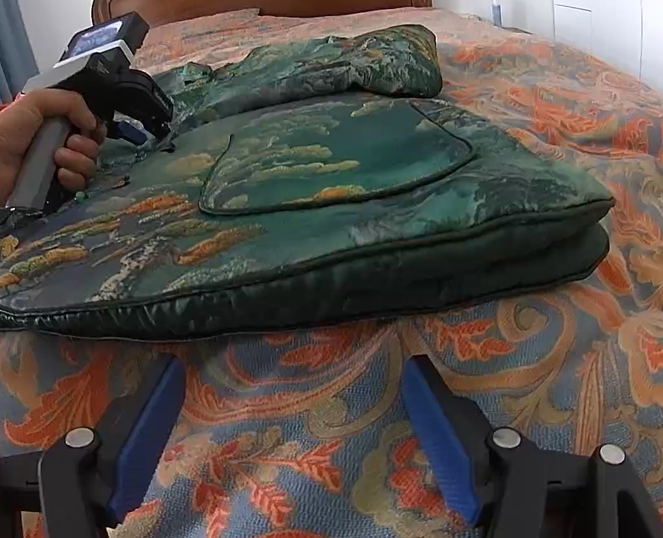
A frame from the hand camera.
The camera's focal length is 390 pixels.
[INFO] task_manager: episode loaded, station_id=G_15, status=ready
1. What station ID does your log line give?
The station ID in the log is G_15.
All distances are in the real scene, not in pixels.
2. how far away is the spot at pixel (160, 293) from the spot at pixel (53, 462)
The segment joining the spot at pixel (53, 462) and the spot at pixel (160, 293) has a length of 2.8 inches.
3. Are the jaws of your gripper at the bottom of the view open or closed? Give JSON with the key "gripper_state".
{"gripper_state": "open"}
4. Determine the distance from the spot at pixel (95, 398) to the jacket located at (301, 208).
The direct distance between the spot at pixel (95, 398) and the jacket located at (301, 208) works out to 4.5 inches.
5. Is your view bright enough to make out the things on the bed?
Yes, bright enough
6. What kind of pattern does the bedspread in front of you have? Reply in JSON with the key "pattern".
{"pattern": "floral and leafy scrolls"}
